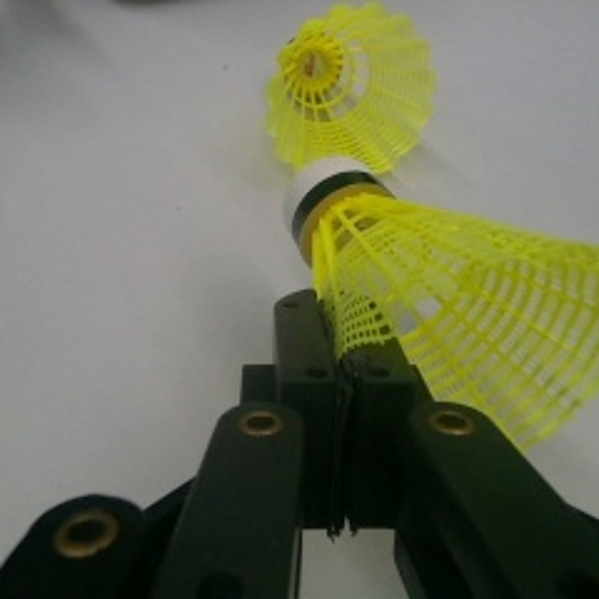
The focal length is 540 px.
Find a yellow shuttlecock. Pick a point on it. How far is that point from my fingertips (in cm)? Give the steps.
Where the fingertips would meet: at (318, 331), depth ≈ 11.2 cm
Yellow shuttlecock: at (353, 83), depth ≈ 22.6 cm
Forward = object depth - fingertip depth = 22.6 - 11.2 = 11.4 cm
Right of the fingertips ≈ 2.3 cm
Down from the fingertips ≈ -9.7 cm
Straight-line distance = √(forward² + right² + down²) = √(11.4² + 2.3² + (-9.7)²) = 15.1 cm
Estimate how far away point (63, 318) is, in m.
0.17
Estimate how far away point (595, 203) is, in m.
0.22
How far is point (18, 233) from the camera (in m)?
0.19
